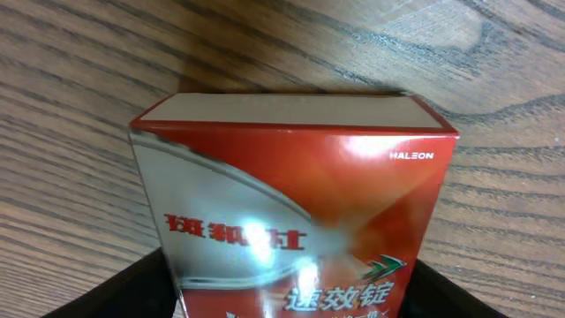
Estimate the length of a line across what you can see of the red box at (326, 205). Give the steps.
Actual size ≈ 6.5 cm
Edges: (151, 205), (433, 205)
Size in pixels = 433 − 151 = 282 px
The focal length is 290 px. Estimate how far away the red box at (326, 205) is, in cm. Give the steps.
Depth = focal length × actual size / size in pixels = 290 × 6.5 / 282 = 6.7 cm
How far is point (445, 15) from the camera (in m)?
0.07
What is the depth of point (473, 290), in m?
0.12
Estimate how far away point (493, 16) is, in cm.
7.4
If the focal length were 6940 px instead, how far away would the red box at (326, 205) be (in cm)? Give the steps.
Depth = focal length × actual size / size in pixels = 6940 × 6.5 / 282 = 160.0 cm
